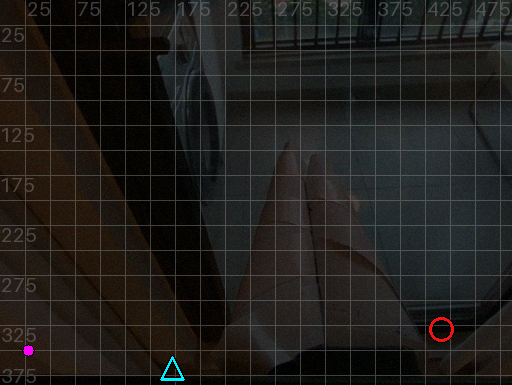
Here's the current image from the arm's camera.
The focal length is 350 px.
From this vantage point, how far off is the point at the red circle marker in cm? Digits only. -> 92.1
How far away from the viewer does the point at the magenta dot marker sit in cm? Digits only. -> 60.7
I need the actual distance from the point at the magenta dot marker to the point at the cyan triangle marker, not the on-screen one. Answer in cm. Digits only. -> 51.7
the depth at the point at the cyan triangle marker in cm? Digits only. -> 103.5
